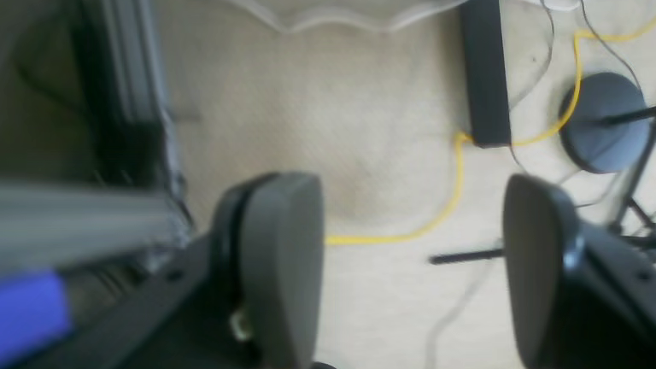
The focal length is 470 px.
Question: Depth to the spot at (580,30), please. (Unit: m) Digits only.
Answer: 0.962

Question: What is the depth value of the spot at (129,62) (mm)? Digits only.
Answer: 810

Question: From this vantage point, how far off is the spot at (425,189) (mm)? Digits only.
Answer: 921

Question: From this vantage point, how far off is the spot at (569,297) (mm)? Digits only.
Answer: 76

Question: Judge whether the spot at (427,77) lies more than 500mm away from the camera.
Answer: Yes.

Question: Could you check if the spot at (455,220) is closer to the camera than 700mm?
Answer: No.

